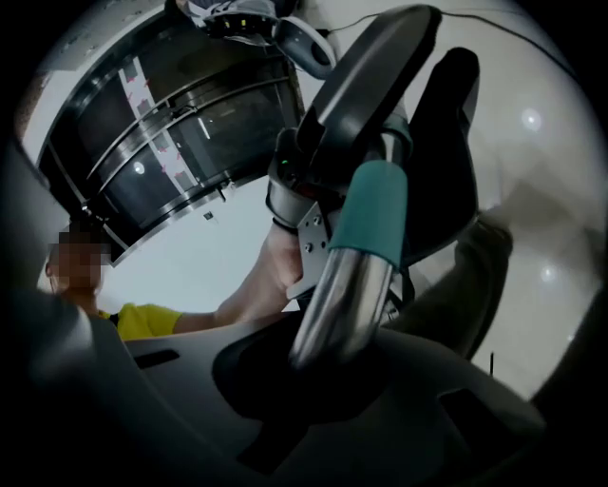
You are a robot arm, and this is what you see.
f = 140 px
Comparing point (311,190) with point (285,253), the object at greater depth is point (285,253).
Looking through the camera, point (289,257) is about 16 cm away.
The segment joining point (311,190) and point (285,253) has a length of 8 cm.
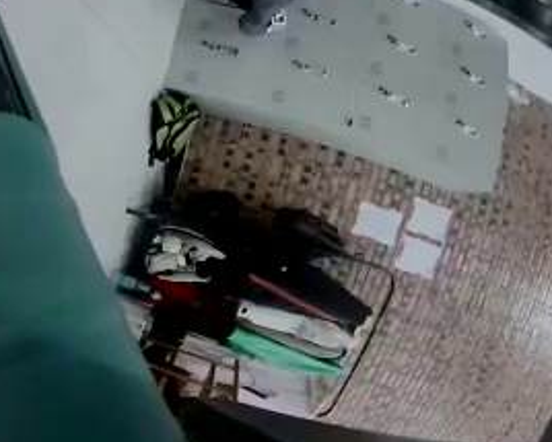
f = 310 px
Comparing point (161,249) with point (87,58), the object at greater depth is point (161,249).
Looking through the camera, point (349,97) is about 165 cm away.
The segment joining point (161,249) and point (406,101) has a length of 152 cm.
